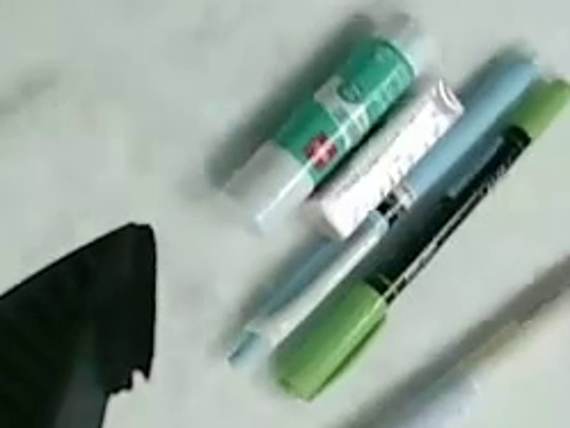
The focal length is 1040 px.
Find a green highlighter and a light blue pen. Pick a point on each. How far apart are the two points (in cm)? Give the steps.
Green highlighter: pixel (349, 319), depth: about 31.6 cm
Light blue pen: pixel (507, 78), depth: about 34.8 cm
Offset across the image: about 9.3 cm
Depth offset = 34.8 - 31.6 = 3.2 cm
Distance = sqrt(offset across the image^2 + depth offset^2) = sqrt(9.3^2 + 3.2^2) = 9.8 cm
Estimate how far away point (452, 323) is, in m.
0.343
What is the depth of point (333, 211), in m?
0.316
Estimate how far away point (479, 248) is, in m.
0.348
